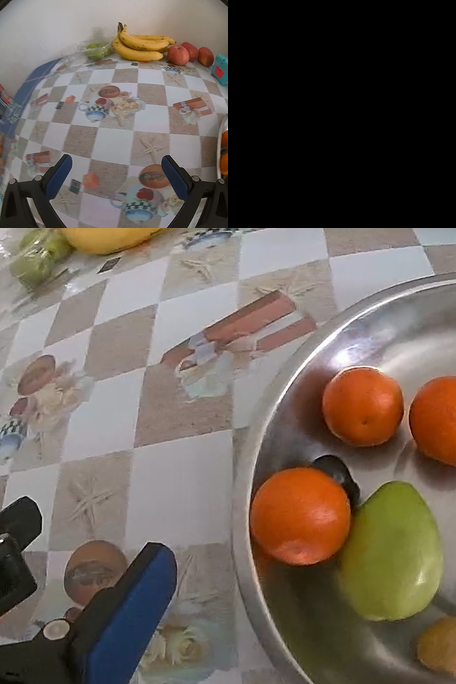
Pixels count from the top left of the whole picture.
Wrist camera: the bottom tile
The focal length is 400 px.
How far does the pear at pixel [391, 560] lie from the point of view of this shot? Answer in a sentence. The distance between the lens and the pear at pixel [391, 560] is 12.4cm.
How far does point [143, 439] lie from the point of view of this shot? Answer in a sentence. The distance between the lens and point [143, 439] is 24.0cm.
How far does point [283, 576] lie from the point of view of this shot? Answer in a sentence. The distance between the lens and point [283, 576] is 15.2cm.
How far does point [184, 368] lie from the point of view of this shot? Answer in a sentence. The distance between the lens and point [184, 368] is 25.0cm.
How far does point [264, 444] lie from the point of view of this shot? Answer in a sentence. The distance between the lens and point [264, 444] is 16.8cm.
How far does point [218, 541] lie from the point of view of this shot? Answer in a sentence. The distance between the lens and point [218, 541] is 19.3cm.
